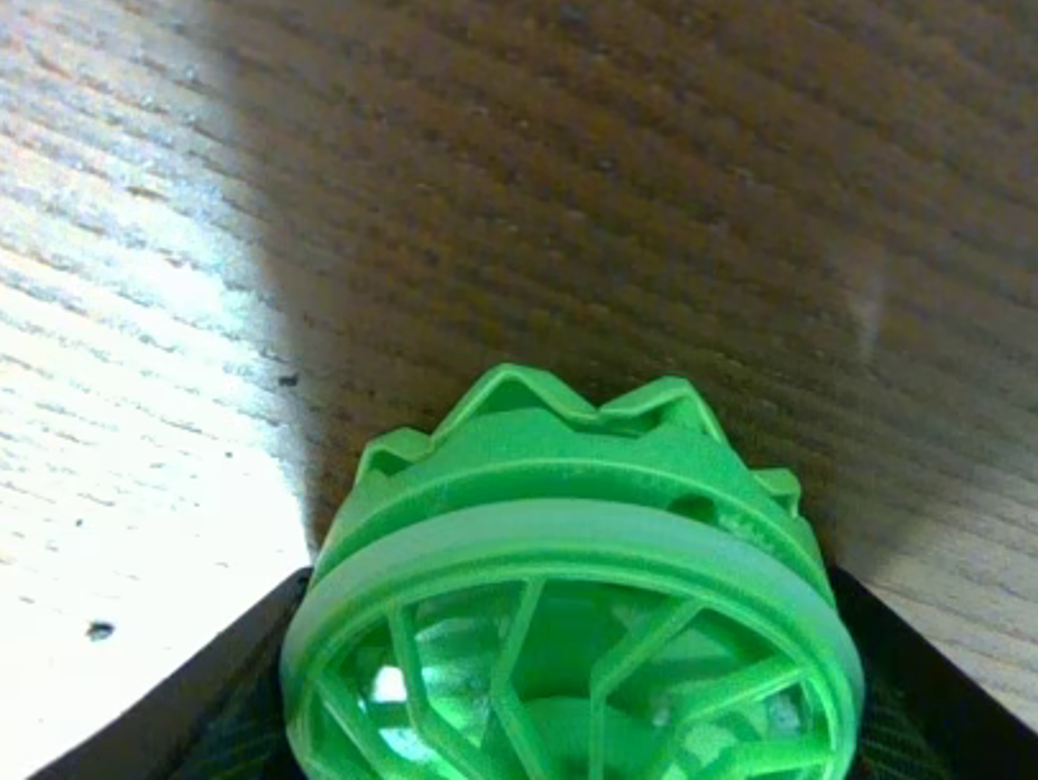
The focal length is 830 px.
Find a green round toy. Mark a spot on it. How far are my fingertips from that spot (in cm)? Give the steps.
Where the fingertips would meet: pixel (547, 615), depth ≈ 9.5 cm
Green round toy: pixel (568, 622), depth ≈ 7.2 cm
Ahead = object depth − fingertip depth = 7.2 − 9.5 = -2.3 cm
Right of the fingertips ≈ 0.2 cm
Down from the fingertips ≈ -0.8 cm
Distance = √(ahead² + right² + down²) = √((-2.3)² + 0.2² + (-0.8)²) = 2.4 cm
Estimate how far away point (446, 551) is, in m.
0.07
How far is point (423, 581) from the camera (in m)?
0.07
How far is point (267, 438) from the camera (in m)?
0.09
